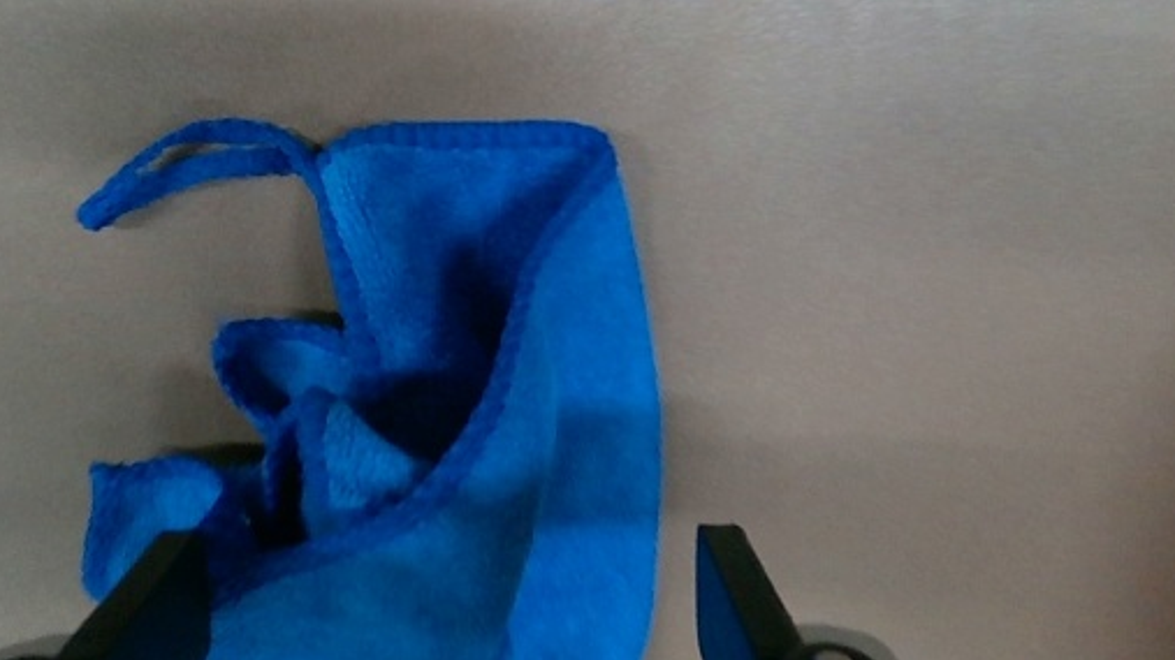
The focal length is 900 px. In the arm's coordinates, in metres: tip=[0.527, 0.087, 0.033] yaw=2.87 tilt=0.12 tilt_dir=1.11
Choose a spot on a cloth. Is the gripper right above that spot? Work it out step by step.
Cloth: at (429, 554)
Going straight down, the gripper lands at: (451, 549)
Error right in the picture ≈ -0.002 m
Error up in the picture ≈ 0.009 m
Picture right, in the arm's axes = (cos(yaw), sin(yaw)) = (cos(2.87), sin(2.87)) = (-0.963, 0.268)
Picture up, in the arm's axes = (-sin(yaw), cos(yaw)) = (-0.268, -0.963)
Move = error right × picture right + error up × picture up = -0.002 × (-0.963, 0.268) + 0.009 × (-0.268, -0.963) = (0.000, -0.009) m
Target = tip + move = (0.527, 0.087) + (0.000, -0.009) = (0.527, 0.078) m
Length of the move = √(0.000² + (-0.009)²) = 0.009 m
Lined up (within 0.02 m)? 0.009 < 0.02, so yes
